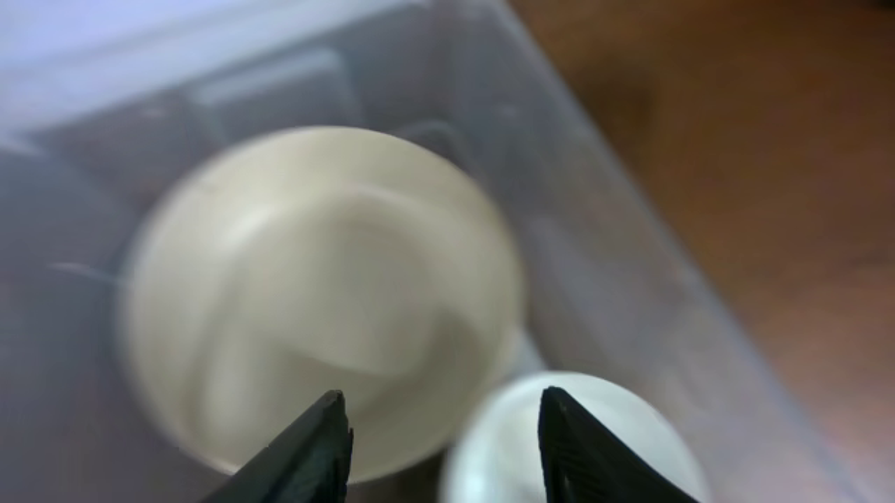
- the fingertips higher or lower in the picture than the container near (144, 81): lower
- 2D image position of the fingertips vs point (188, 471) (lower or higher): higher
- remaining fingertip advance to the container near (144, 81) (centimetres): 19.9
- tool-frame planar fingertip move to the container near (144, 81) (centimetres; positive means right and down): [-17.1, -4.7]
